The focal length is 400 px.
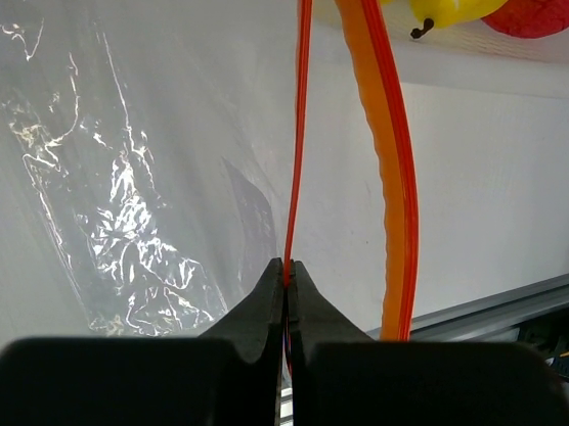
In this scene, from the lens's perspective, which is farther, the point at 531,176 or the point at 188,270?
the point at 531,176

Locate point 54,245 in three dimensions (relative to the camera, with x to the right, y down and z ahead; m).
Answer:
(-0.153, 0.022, 0.268)

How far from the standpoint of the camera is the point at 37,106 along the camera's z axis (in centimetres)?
23.3

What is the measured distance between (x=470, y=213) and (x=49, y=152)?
34.2 centimetres

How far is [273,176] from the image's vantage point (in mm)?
294

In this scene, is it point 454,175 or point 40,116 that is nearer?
point 40,116

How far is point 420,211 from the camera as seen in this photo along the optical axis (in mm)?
350

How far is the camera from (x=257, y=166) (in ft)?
0.943

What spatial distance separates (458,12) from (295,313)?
187mm

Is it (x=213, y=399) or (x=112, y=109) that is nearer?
(x=213, y=399)

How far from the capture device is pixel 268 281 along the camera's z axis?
0.382ft

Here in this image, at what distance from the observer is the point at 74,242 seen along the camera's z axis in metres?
0.271

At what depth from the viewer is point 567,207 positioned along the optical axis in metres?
0.407

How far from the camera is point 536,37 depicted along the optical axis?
0.840 ft

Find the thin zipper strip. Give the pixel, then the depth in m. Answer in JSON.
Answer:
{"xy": [300, 121], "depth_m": 0.278}

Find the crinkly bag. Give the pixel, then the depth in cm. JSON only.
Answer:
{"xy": [119, 202], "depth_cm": 26.9}

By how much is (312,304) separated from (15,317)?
0.887 ft

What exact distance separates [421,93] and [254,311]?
0.264 m

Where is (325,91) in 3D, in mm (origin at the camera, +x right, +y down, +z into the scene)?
(29, -85, 280)
